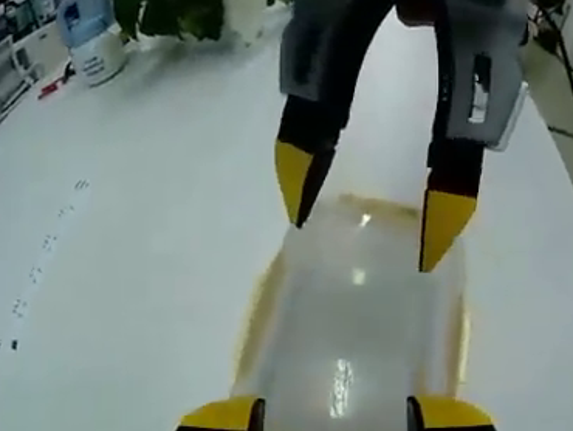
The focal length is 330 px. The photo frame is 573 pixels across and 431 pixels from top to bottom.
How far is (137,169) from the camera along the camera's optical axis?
362 millimetres

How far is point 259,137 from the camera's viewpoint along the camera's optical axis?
368 mm

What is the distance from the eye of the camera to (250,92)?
43.5cm

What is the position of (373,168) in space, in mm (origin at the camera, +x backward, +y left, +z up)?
(-321, -87, 49)

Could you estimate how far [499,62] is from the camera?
9.0 cm

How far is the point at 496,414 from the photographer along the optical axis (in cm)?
16.6

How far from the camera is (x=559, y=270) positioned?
0.741 feet

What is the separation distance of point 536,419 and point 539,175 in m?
0.277

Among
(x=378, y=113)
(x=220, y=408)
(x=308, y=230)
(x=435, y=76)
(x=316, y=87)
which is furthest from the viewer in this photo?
(x=435, y=76)

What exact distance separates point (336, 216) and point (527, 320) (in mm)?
190

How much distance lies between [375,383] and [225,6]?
0.554 meters

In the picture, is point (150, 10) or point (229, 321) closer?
point (229, 321)

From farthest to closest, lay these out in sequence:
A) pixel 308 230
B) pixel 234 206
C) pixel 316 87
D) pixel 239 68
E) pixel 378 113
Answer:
pixel 239 68
pixel 378 113
pixel 234 206
pixel 308 230
pixel 316 87

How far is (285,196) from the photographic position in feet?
0.550

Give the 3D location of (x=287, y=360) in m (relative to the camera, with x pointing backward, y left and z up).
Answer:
(-0.216, 0.002, -0.101)

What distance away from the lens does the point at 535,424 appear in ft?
0.499

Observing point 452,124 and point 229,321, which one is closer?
point 452,124

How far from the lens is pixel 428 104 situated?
1.280ft

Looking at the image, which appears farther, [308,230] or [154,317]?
[308,230]

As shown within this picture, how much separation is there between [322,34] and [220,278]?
0.199 m

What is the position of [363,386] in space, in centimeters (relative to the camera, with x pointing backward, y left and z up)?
(-19.7, -4.9, -11.6)

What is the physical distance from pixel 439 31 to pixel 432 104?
0.327m

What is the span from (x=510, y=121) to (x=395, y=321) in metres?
0.170
